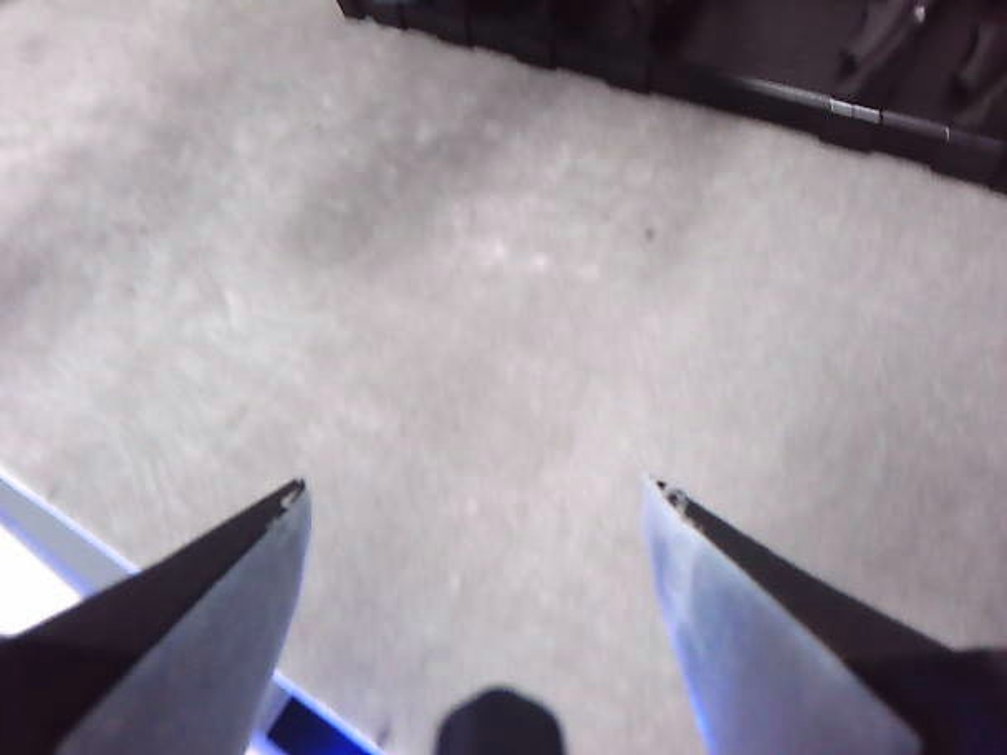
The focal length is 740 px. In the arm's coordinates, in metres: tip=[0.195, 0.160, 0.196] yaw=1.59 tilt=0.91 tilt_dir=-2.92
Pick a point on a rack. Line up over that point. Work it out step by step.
Rack: at (807, 42)
Spot straight below the gripper: (599, 653)
Error right in the image ≈ 0.126 m
Error up in the image ≈ 0.287 m
Image right, in the arm's axes = (cos(yaw), sin(yaw)) = (cos(1.59), sin(1.59)) = (-0.019, 1.000)
Image up, in the arm's axes = (-sin(yaw), cos(yaw)) = (-1.000, -0.019)
Move = error right × image right + error up × image up = 0.126 × (-0.019, 1.000) + 0.287 × (-1.000, -0.019) = (-0.289, 0.121) m
New position = tip + move = (0.195, 0.160) + (-0.289, 0.121) = (-0.094, 0.281) m
Distance to move = √((-0.289)² + 0.121²) = 0.313 m
Already lined up (within 0.02 m)? 0.313 ≥ 0.02, so no
